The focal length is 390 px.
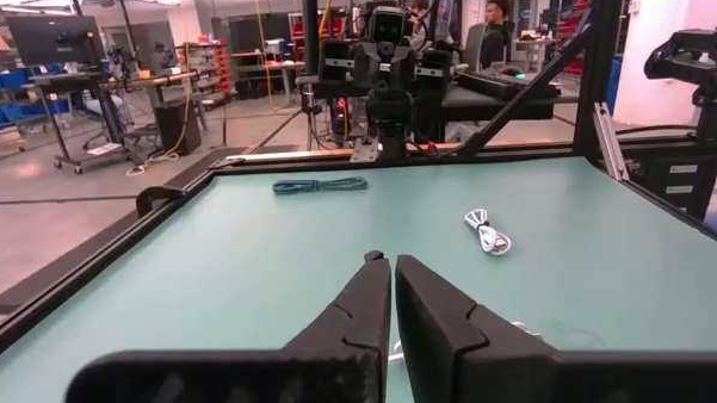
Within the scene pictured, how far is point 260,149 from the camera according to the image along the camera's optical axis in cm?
299.9

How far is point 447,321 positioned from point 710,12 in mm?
3063

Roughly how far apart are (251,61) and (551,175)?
13.825 feet

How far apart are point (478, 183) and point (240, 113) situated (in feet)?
12.87

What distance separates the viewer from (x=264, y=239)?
1.468 feet

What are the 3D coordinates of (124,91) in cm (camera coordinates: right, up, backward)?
(-214.8, 101.4, -351.4)

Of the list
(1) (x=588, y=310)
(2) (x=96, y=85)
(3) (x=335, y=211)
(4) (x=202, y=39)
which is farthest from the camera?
(4) (x=202, y=39)

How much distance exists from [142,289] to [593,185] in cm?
54.2

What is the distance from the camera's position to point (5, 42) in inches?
135.60

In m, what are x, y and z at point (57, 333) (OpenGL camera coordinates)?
(-0.266, -0.117, -0.337)

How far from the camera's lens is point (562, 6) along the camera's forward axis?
349.1 cm

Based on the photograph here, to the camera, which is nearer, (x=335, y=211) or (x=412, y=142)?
(x=335, y=211)

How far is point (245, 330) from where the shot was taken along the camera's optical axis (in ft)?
1.05

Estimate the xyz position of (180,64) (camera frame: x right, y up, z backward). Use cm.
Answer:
(-186.5, 143.2, -402.3)

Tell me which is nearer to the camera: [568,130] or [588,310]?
[588,310]

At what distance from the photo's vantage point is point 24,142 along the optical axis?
381.3 cm

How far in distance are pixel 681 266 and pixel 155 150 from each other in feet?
12.01

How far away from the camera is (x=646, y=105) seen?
8.572 ft

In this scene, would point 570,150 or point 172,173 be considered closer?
point 570,150

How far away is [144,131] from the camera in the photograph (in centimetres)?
348.9

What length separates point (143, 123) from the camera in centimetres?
374.7

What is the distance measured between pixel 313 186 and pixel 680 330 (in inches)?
17.07

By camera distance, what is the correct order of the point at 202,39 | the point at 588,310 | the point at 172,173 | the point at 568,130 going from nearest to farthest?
1. the point at 588,310
2. the point at 568,130
3. the point at 172,173
4. the point at 202,39
